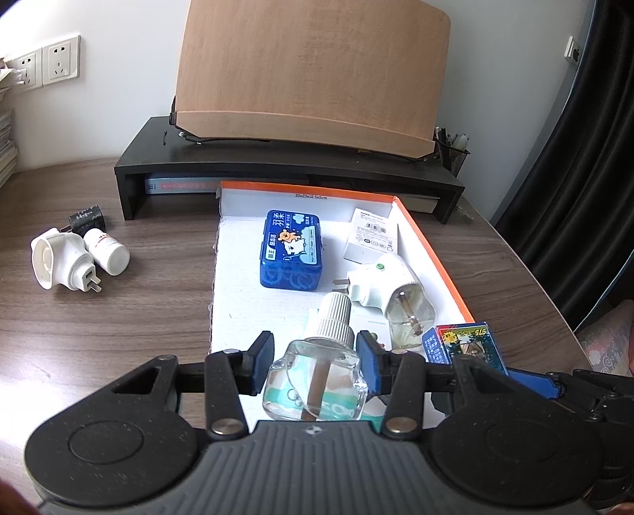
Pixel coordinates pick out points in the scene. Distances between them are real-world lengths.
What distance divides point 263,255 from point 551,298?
2.721 ft

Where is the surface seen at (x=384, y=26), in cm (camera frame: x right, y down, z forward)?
(9.7, -34.8, 30.6)

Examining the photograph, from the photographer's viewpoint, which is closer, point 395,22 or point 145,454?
point 145,454

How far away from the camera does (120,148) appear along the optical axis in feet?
1.38

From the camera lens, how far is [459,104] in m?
0.52

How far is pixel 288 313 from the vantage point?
0.27 m

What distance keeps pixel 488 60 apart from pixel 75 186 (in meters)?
0.84

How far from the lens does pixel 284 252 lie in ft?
0.91

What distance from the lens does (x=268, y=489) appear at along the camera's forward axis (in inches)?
1.62

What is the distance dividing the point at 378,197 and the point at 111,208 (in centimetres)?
35.9

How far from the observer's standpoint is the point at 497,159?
0.66 meters

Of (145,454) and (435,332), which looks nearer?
(145,454)

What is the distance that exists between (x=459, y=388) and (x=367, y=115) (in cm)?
39.7

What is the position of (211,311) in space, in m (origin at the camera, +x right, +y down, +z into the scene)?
(-0.094, 0.037, 0.254)

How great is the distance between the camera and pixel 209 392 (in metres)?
0.07

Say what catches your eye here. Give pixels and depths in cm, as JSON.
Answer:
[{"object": "small white bottle", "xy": [107, 252], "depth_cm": 23.3}, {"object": "blue tin", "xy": [291, 250], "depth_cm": 28.0}, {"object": "black riser", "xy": [277, 163], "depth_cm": 32.5}, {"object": "white plug-in vaporizer", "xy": [390, 293], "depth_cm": 25.3}, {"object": "orange-edged white box", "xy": [432, 254], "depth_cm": 30.2}, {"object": "refill bottle", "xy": [317, 380], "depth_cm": 11.5}]

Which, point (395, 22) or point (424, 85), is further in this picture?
point (424, 85)

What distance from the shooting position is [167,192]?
0.36m
